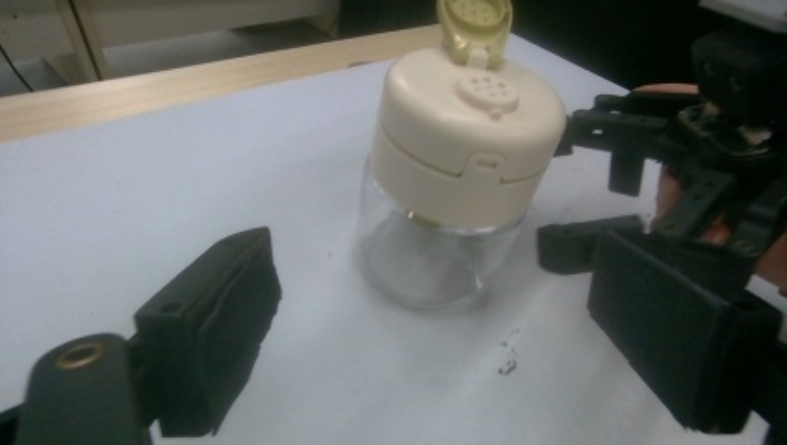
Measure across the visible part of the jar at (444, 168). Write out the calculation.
Physical size: about 14.2 cm
Edge pixels: (387, 293), (509, 29)
Apparent size = sqrt((509 - 387)^2 + (293 - 29)^2) = 291 px
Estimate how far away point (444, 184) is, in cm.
15.8
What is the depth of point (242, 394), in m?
0.17
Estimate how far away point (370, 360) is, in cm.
19.5
